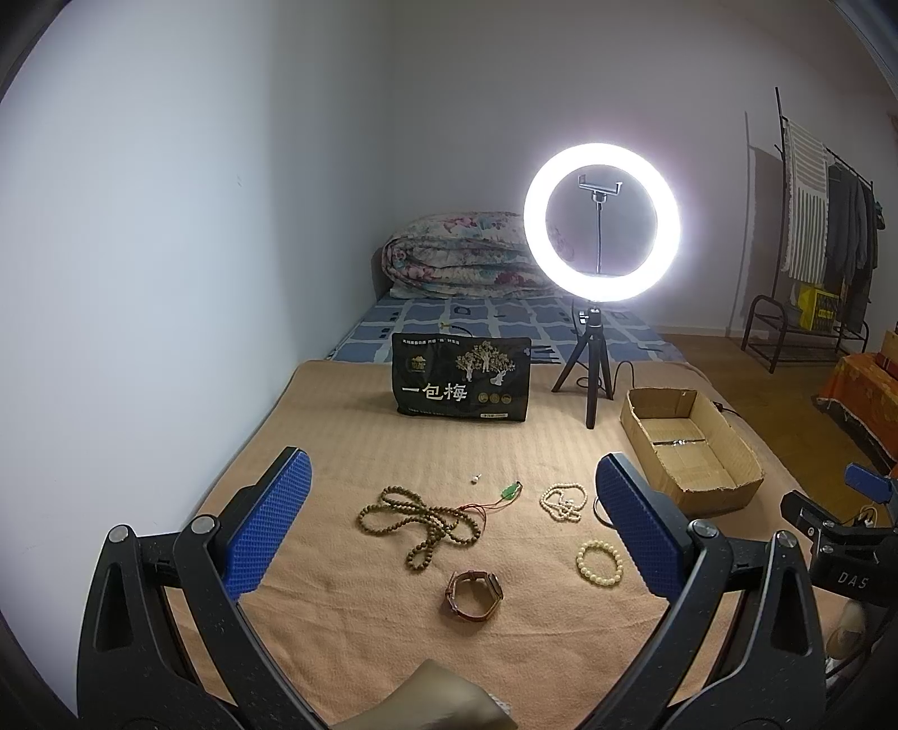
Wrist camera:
The real width of the black printed bag is roughly one hundred forty-one millimetres.
Of the tripod at (594, 336) and the tan blanket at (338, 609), the camera is farther from the tripod.
The image puts the cardboard box at (693, 457) at a depth of four hundred fifty millimetres.
The black printed bag has a depth from the camera of five hundred eighty-six millimetres.
